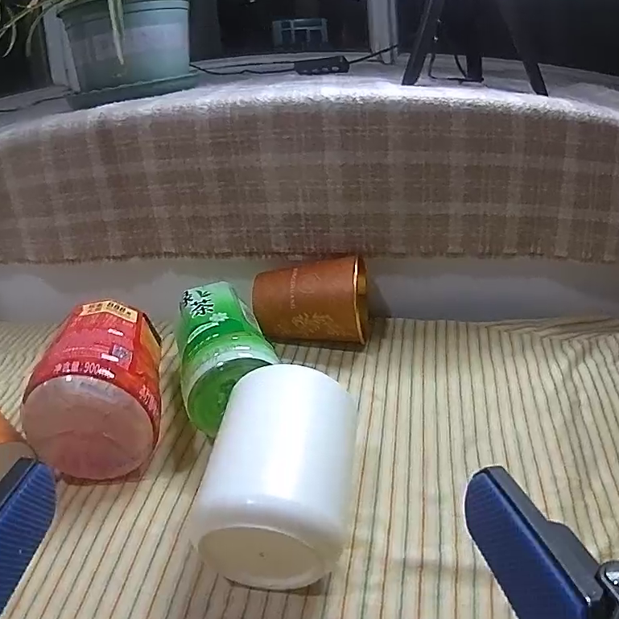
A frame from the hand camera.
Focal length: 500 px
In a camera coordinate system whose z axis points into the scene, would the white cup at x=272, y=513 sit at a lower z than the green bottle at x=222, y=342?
Yes.
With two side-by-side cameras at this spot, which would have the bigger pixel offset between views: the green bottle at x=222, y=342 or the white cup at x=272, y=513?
The white cup.
